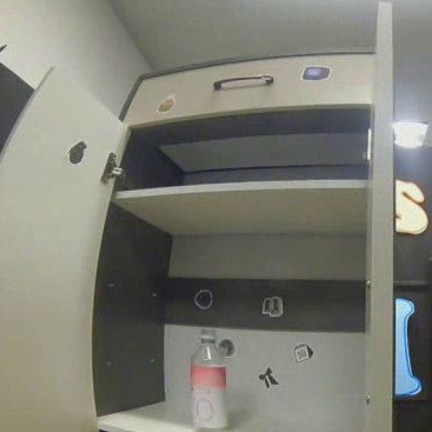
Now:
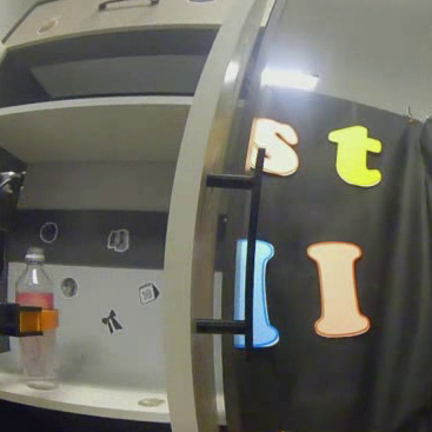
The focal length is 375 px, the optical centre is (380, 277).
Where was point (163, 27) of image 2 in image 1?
[287, 108]
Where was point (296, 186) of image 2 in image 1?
[428, 243]
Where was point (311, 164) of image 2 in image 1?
out of view
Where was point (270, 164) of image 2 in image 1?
[401, 223]
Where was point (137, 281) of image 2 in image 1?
[292, 342]
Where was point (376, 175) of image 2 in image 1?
out of view
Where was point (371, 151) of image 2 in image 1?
out of view
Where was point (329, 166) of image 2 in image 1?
out of view
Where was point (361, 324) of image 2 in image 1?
out of view
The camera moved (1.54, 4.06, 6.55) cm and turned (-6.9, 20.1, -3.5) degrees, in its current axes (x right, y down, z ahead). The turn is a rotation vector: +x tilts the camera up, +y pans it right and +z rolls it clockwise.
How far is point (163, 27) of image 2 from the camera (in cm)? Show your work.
Same point in image 1: (287, 108)
Lens distortion: too large to triangulate
Estimated depth ≈ 44.8 cm
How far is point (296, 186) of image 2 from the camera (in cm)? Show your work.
Same point in image 1: (428, 243)
Lens distortion: too large to triangulate
Estimated depth ≈ 105.5 cm
